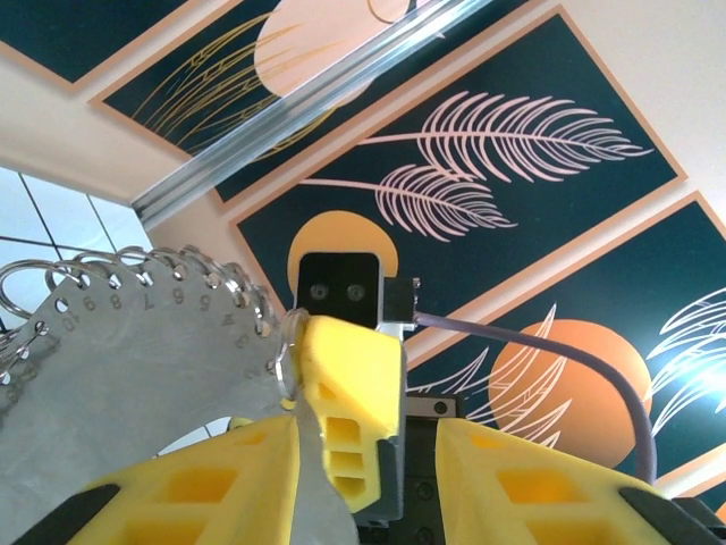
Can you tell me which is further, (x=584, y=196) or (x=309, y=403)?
(x=584, y=196)

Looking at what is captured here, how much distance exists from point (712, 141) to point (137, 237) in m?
0.851

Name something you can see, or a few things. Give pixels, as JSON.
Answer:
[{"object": "grey numbered plate", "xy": [125, 375]}]

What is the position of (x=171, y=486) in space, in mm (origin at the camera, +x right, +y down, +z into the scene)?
(-29, 32, 67)

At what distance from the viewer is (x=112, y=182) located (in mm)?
669

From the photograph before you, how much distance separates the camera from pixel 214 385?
116 mm

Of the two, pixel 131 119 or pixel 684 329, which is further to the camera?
pixel 684 329

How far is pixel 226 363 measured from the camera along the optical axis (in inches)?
4.55

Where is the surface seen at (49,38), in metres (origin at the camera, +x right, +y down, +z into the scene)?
(-0.295, -0.224, 0.420)

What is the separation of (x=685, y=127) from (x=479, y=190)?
308mm

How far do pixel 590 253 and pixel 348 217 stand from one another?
37.2 centimetres

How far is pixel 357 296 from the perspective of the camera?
219 mm

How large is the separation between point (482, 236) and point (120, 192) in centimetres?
56.9

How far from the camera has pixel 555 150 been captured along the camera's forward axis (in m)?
0.680

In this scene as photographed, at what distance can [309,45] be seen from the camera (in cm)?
63.5

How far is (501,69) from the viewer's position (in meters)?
0.699

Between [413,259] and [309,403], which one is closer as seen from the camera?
[309,403]

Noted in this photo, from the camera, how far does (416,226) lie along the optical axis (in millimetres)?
710
